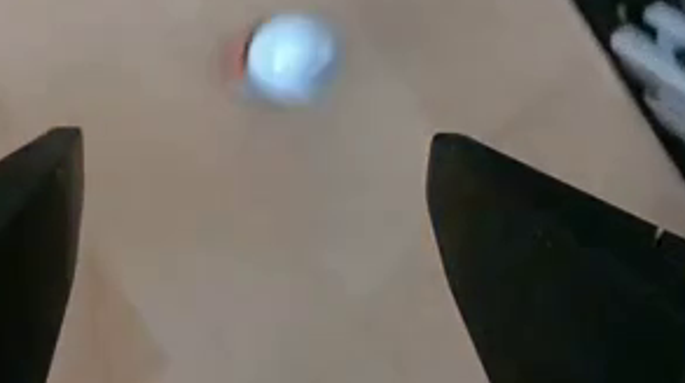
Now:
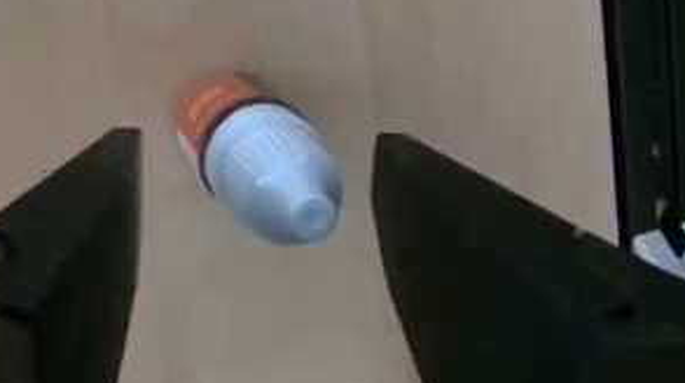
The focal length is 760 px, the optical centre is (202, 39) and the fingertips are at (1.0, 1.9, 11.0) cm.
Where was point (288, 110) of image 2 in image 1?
[289, 15]
